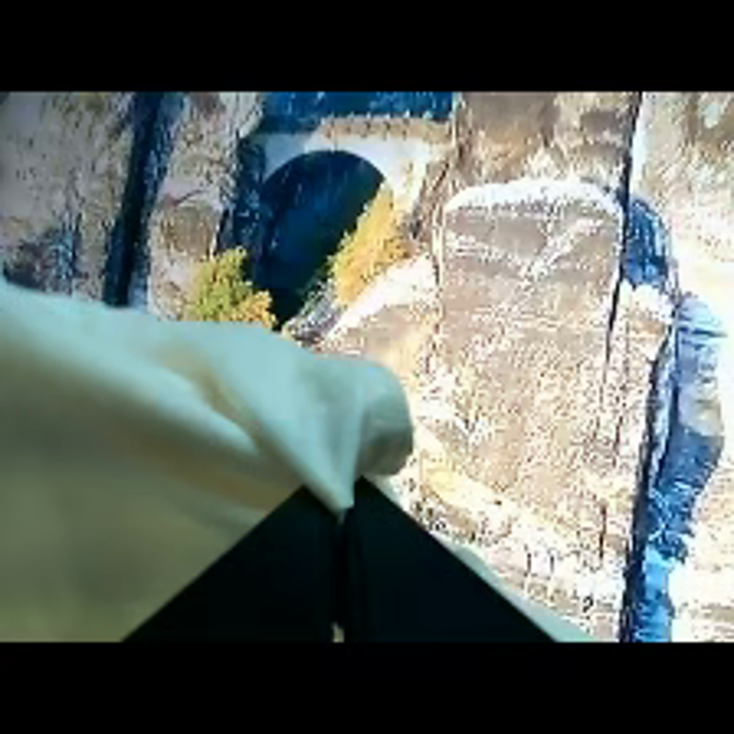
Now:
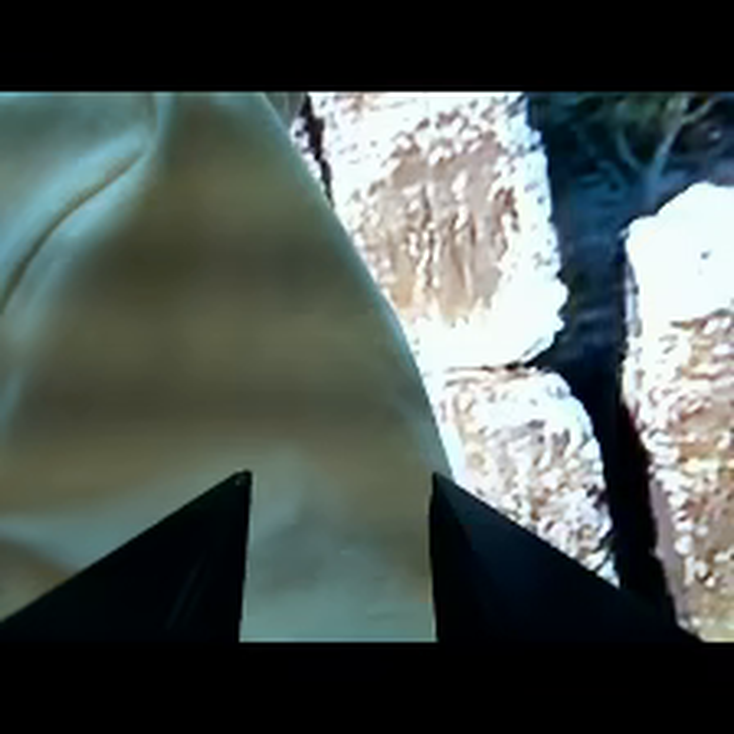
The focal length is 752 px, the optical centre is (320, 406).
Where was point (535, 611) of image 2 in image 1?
on the gripper
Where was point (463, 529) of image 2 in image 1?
on the gripper
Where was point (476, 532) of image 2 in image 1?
on the gripper
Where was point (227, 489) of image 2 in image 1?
on the gripper
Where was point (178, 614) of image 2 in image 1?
on the gripper
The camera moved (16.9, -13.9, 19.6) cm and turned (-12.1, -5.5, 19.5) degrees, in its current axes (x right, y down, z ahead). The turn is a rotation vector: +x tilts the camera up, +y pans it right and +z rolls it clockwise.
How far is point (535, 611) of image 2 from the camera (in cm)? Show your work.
Match in image 1: it moves with the camera, so can't triangulate
Estimated depth ~ 10.6 cm
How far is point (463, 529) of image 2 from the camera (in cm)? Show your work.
Match in image 1: it moves with the camera, so can't triangulate
Estimated depth ~ 13.6 cm
